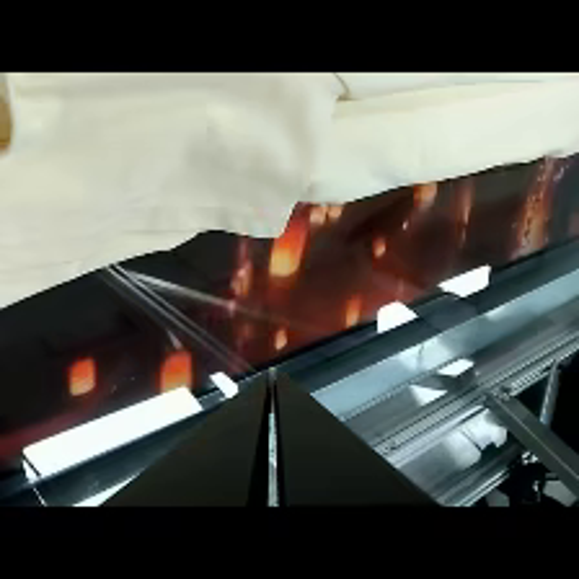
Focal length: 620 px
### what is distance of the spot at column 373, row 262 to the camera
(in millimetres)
~454 mm

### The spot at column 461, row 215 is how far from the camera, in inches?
~19.7 in

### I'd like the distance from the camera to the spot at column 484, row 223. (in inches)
~20.7 in

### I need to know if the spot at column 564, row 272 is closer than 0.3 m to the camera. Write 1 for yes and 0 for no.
0

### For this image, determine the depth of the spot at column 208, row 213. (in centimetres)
~31.6 cm

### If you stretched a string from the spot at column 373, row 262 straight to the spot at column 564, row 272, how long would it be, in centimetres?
~32.0 cm

